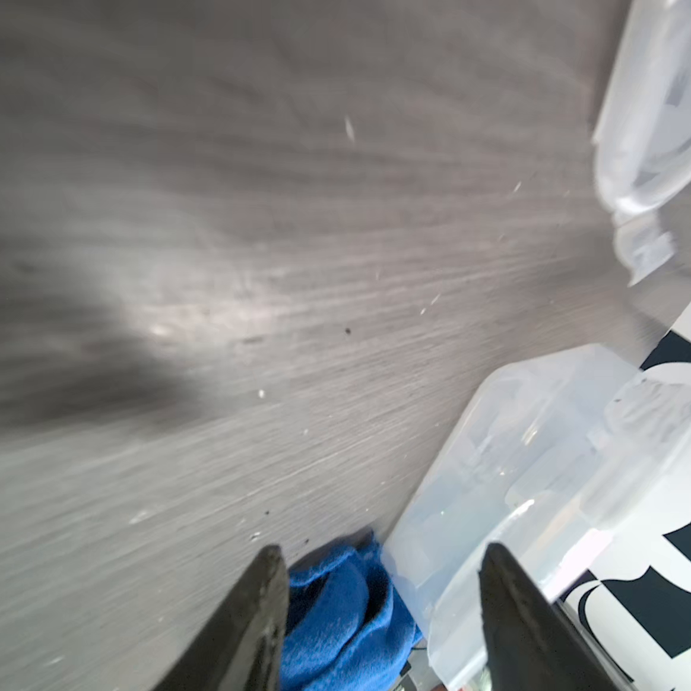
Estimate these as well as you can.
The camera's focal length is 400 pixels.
Operator: Specify the displacement of the fingertips to the blue cloth at [339, 610], resolved along the gripper's left-right, up-down and forward-back axes.
Robot: 1.7 cm left, 10.6 cm down and 5.4 cm forward to reach the blue cloth at [339, 610].
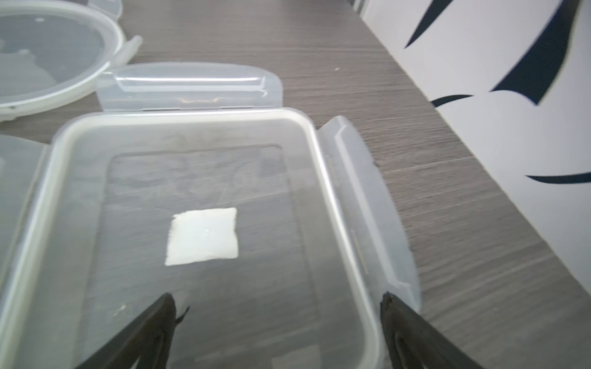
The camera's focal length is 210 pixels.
Operator: Specify the displacement of the fingertips to the square lid at [197, 197], resolved along the gripper's left-right, up-down and forward-back axes.
Robot: 6.0 cm left, 2.1 cm up and 5.5 cm forward to reach the square lid at [197, 197].
